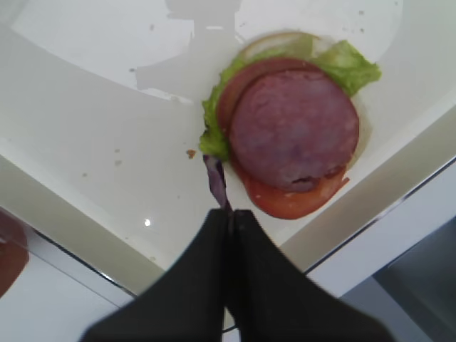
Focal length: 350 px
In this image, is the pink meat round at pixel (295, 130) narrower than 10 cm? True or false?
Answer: true
